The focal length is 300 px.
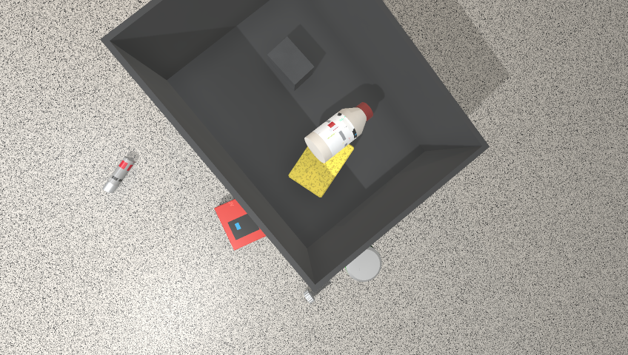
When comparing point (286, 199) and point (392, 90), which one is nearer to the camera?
point (392, 90)

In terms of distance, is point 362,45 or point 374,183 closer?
point 362,45

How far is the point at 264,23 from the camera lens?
528mm

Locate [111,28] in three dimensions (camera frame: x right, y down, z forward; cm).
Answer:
(-34.3, -25.3, 51.0)

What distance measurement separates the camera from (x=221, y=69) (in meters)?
0.525

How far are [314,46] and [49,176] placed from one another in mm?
508

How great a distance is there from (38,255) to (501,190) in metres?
0.847

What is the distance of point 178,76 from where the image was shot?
1.706 ft

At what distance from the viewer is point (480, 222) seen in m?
0.583

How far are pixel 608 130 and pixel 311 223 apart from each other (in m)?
0.617

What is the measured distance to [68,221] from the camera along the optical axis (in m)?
0.518

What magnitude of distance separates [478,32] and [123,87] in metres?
0.648

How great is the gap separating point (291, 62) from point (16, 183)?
0.506 meters

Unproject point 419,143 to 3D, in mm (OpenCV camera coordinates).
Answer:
(196, -64, 560)

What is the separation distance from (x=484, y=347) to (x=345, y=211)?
39.5cm

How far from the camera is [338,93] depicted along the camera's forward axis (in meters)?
0.545

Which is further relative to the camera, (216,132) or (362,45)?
(216,132)

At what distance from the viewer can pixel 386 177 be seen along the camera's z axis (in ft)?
1.836

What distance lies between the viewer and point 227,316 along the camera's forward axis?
54.9cm

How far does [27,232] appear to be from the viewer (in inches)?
20.21

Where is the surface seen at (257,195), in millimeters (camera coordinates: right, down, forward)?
(-92, 29, 488)
